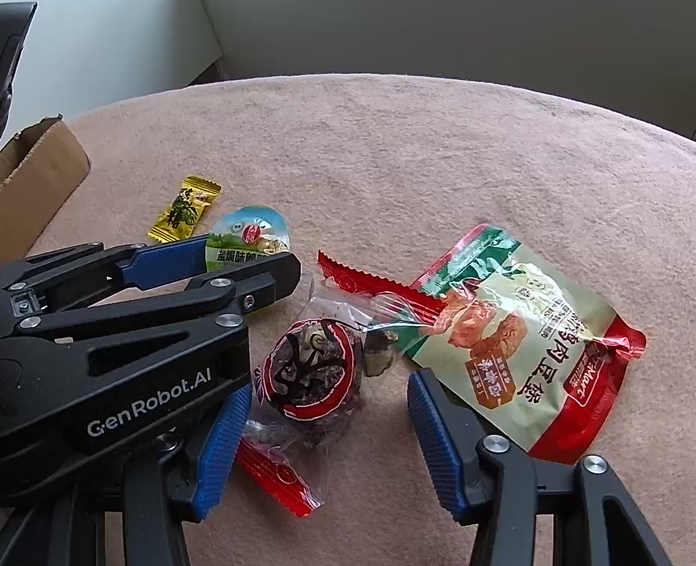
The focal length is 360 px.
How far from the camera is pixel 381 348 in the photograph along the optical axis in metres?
0.117

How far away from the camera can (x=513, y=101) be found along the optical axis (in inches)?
8.34

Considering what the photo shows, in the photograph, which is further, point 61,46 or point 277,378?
point 61,46

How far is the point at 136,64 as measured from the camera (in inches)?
18.75

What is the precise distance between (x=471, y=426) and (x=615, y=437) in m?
0.076

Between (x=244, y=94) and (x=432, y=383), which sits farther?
(x=244, y=94)

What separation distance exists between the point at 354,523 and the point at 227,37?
87.2cm

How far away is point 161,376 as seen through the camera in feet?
0.204

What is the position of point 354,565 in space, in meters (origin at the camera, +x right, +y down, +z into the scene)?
(0.004, 0.096, 0.094)

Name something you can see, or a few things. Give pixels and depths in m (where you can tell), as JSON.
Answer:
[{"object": "cardboard box", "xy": [35, 177], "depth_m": 0.203}, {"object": "red-ended clear candy", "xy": [307, 375]}]

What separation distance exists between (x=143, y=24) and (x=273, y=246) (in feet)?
2.137

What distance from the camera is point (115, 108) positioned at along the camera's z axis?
33.1cm

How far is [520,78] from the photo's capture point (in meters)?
0.549

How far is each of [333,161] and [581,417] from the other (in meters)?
0.179

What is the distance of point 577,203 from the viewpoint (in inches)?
6.29

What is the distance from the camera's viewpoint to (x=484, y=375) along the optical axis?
11.9 cm

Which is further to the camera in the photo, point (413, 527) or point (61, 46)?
point (61, 46)

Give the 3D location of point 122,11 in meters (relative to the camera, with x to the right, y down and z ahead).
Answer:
(-0.387, -0.481, 0.398)
